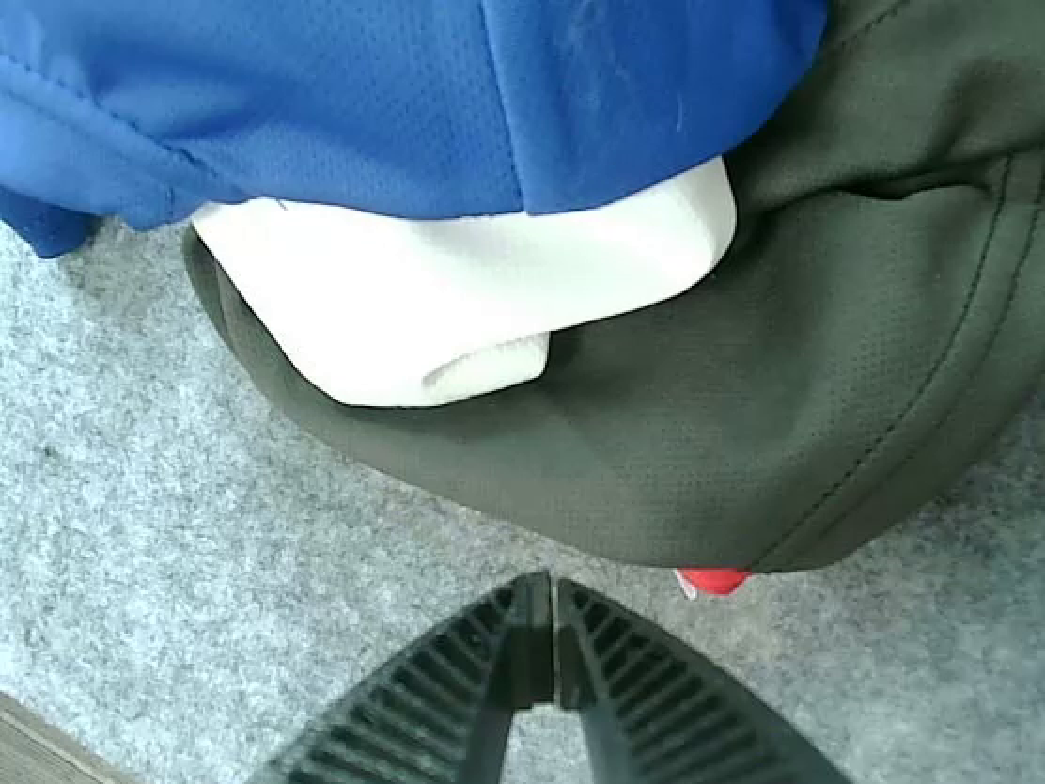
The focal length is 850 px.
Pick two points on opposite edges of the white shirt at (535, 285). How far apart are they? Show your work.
Real span ≈ 8.5 cm
Edge pixels: (253, 310), (711, 270)
Apparent span = √((711 - 253)² + (310 - 270)²) = 460 px
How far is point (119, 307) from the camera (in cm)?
24.1
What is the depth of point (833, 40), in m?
0.14
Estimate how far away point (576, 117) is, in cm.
11.2
